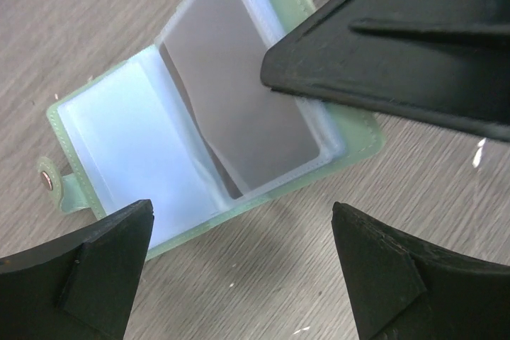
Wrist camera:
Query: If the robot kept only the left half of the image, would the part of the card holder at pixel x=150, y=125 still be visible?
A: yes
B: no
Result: A: yes
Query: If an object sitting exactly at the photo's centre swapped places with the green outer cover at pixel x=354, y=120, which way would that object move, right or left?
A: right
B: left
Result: A: right
